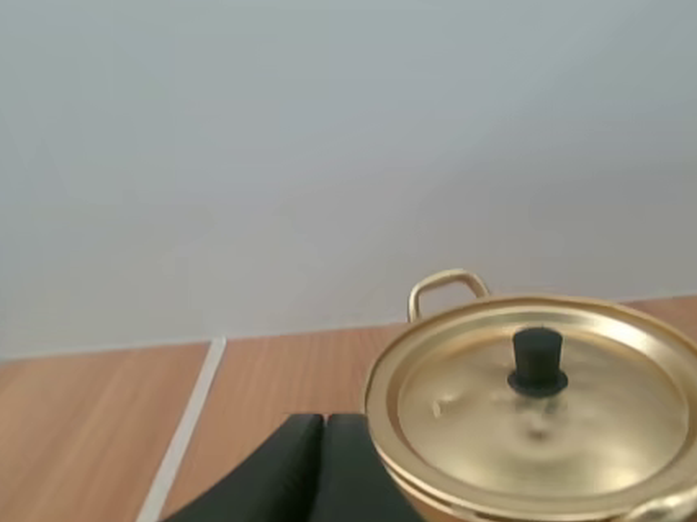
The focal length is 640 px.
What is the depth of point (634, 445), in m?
0.263
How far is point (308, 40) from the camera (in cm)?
42.1
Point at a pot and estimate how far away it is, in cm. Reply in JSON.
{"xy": [553, 429], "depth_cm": 27.4}
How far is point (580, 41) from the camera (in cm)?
42.4
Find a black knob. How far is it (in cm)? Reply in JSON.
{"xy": [535, 377], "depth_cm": 29.3}
